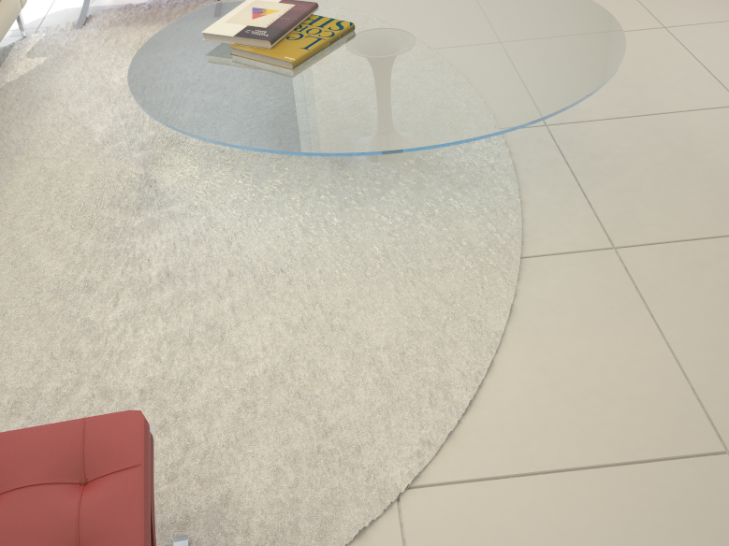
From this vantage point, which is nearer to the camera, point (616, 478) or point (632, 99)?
point (616, 478)

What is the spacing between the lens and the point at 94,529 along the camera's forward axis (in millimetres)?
1313

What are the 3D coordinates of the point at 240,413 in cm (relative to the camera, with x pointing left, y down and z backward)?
(28, 32, -195)

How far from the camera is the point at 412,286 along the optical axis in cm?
224

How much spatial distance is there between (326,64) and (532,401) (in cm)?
116

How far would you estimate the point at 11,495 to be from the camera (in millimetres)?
1352

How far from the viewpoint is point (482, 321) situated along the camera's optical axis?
2128 millimetres

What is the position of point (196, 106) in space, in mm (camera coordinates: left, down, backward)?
(471, -469, -2288)

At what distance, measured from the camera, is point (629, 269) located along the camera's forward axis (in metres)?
2.25

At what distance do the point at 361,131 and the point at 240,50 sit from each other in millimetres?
629

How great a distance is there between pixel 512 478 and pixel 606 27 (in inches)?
57.6

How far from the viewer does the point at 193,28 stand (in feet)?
8.94

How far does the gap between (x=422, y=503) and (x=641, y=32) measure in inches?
96.4

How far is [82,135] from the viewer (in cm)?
301

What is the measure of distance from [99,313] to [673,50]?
2.40 meters

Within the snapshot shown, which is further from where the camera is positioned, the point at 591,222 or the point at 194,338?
the point at 591,222

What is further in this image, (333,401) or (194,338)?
(194,338)

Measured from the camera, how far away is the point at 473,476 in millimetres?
1786

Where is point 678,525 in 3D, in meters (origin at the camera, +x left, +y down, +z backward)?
(-0.61, 0.49, -1.67)

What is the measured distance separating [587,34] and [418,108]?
2.22 ft

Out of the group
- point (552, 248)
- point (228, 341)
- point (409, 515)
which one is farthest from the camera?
point (552, 248)

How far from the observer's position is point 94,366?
2.09 meters

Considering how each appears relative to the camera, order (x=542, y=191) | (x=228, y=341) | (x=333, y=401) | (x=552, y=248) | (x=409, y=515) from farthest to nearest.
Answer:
(x=542, y=191), (x=552, y=248), (x=228, y=341), (x=333, y=401), (x=409, y=515)
